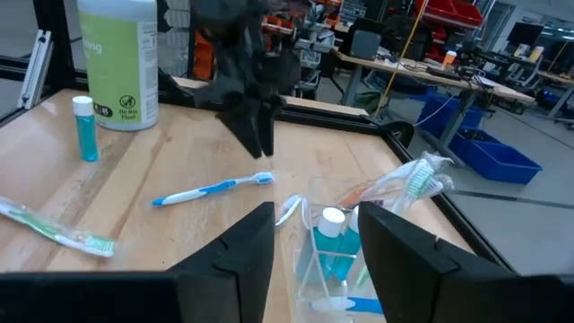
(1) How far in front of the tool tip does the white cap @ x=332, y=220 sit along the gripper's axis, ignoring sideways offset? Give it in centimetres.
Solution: 13.9 cm or so.
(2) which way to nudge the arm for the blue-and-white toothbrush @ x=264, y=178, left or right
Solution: I'm going with left.
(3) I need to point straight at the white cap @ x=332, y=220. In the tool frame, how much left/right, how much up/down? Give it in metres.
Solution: The sideways and vertical offset from the gripper's axis to the white cap @ x=332, y=220 is 0.030 m to the right and 0.089 m down.
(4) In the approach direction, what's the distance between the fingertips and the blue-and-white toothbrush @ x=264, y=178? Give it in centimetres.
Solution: About 32.6 cm.
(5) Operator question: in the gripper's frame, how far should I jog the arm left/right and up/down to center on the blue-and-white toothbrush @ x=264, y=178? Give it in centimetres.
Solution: Move the gripper 5.0 cm to the left and 12.8 cm down.
